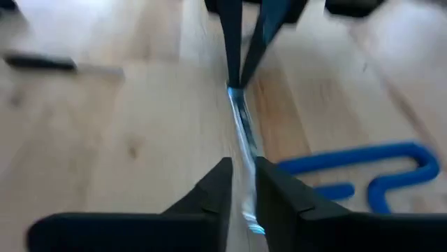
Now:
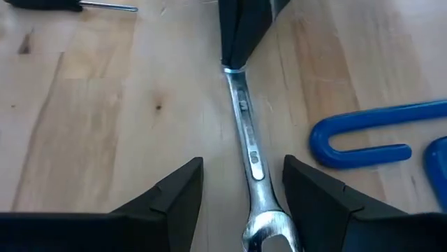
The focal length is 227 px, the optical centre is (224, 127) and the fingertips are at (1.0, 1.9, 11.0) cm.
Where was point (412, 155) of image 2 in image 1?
[356, 191]
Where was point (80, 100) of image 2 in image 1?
[59, 145]
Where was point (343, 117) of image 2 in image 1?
[297, 159]
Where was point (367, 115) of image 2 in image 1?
[317, 157]
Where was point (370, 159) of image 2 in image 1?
[322, 195]
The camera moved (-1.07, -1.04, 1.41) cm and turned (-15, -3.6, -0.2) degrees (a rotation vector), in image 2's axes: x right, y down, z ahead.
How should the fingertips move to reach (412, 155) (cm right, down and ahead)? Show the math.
Match in image 1: (356, 191)
Lens distortion: small
Corrected for the turn = (356, 191) rotated by (15, 3.6, 0.2) degrees = (370, 132)
Shift in x = 370 - 412 = -42 px
Pixels from centre = 370 - 224 = 146 px
Depth = (focal length × move right - pixels from centre × move ahead) / shift = (227 × (-1.07) - 146 × 1.41) / (-42) = (-242.89 - 205.86) / (-42) = -448.75 / (-42) = 10.7 cm
Right of the camera = (x - centre x) × depth / focal length = (412 - 224) × 10.7 / 227 = 8.9 cm
Down from the camera = (y - centre y) × depth / focal length = (155 - 127) × 10.7 / 227 = 1.3 cm
From the fingertips = (right, down, depth) - fingertips = (8.9, 1.3, 10.7) - (1.0, 1.9, 11.0) = (7.9, -0.6, -0.3) cm
Between the fingers? no
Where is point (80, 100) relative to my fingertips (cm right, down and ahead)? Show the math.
Match in image 1: (59, 145)
Lens distortion: small, but the point shifts too little to triangulate reliably
Depth ≈ 12.8 cm
Right of the camera = (x - centre x) × depth / focal length = (80 - 224) × 12.8 / 227 = -8.1 cm
Down from the camera = (y - centre y) × depth / focal length = (100 - 127) × 12.8 / 227 = -1.5 cm
From the fingertips = (right, down, depth) - fingertips = (-8.1, -1.5, 12.8) - (1.0, 1.9, 11.0) = (-9.1, -3.4, 1.8) cm
Between the fingers? no
